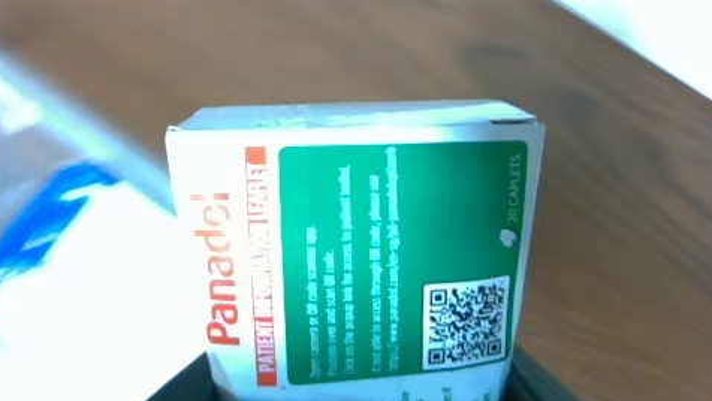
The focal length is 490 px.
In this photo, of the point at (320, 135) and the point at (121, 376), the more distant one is the point at (121, 376).
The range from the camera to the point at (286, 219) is 6.7 cm.
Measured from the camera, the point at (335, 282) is 6.9 cm away.
